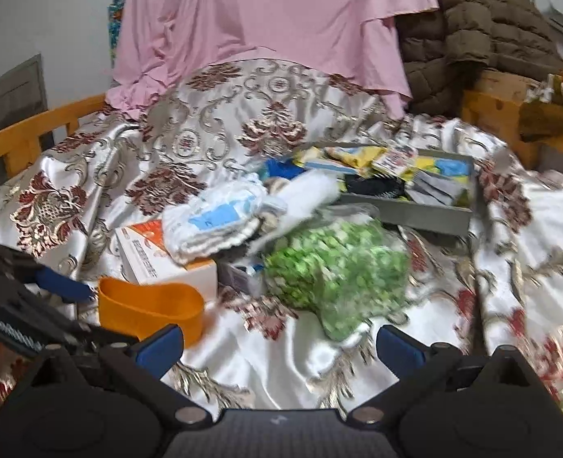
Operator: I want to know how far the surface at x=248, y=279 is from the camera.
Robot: 29.3 centimetres
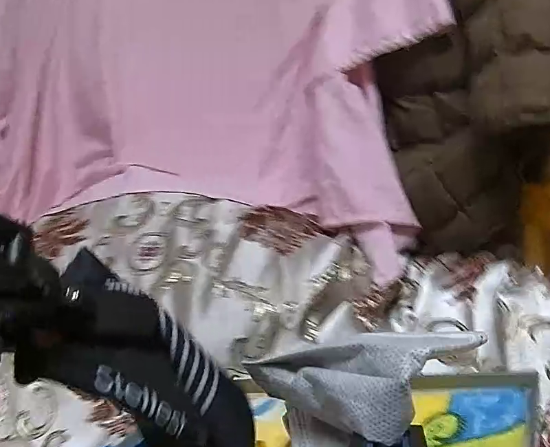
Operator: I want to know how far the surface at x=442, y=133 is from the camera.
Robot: 72.1 centimetres
